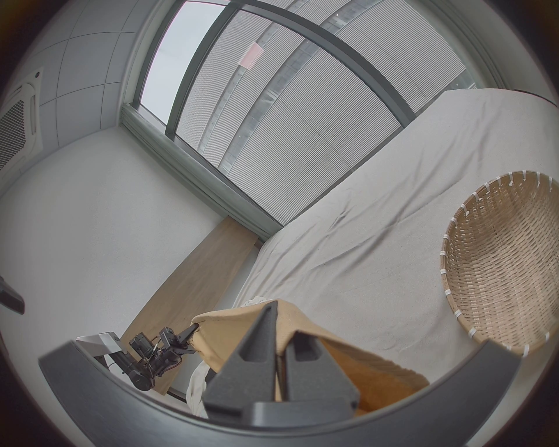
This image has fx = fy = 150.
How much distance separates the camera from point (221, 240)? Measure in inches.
The camera is 50.8 in from point (221, 240).
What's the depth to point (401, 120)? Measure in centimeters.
The camera is 70.4 cm from point (401, 120).
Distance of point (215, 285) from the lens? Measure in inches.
Somewhere near 41.0 in.
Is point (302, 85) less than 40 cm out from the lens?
No
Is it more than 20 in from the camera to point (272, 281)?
Yes
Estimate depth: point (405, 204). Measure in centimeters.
Around 36.9 cm.
